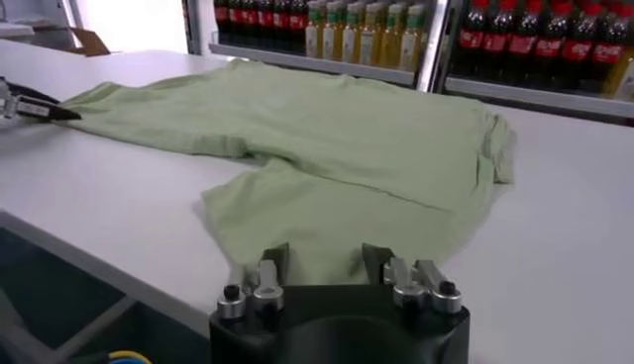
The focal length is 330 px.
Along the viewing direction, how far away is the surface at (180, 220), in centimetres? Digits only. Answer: 29.0
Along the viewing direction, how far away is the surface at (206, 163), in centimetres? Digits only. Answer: 37.6
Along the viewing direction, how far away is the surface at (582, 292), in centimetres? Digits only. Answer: 23.5
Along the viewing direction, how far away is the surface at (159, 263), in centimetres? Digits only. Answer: 24.8
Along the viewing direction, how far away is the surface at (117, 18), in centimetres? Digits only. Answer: 235.0
